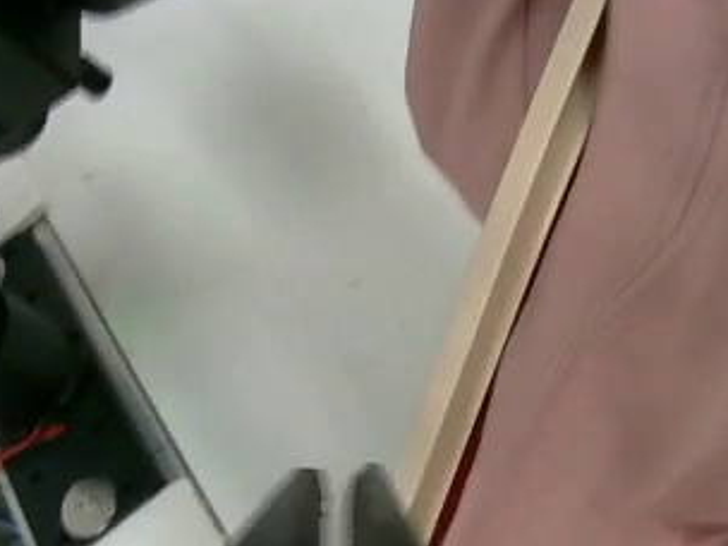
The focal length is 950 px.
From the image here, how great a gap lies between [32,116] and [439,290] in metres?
0.21

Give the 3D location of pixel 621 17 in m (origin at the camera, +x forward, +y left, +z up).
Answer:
(0.171, -0.045, 0.045)

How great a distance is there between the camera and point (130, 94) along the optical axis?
58.7 cm

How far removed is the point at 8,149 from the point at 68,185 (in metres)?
0.28

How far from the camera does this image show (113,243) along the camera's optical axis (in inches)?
20.94

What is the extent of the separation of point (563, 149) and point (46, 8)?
0.542 feet

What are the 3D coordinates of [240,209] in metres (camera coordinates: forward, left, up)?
(0.509, 0.065, 0.033)

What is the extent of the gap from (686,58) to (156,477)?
342mm

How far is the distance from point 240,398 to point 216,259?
0.275 ft

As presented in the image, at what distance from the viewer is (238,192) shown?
0.52m

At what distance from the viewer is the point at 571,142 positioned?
0.595 ft

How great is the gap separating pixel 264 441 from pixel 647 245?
0.28 m

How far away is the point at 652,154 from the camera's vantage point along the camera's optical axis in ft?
0.58

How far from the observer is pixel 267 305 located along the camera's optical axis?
1.550ft

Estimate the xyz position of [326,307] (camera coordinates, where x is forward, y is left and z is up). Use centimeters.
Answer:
(45.8, 1.8, -1.8)

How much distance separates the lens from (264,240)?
1.617 feet

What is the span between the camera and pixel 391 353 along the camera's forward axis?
0.43 metres

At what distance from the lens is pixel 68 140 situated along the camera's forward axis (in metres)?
0.59
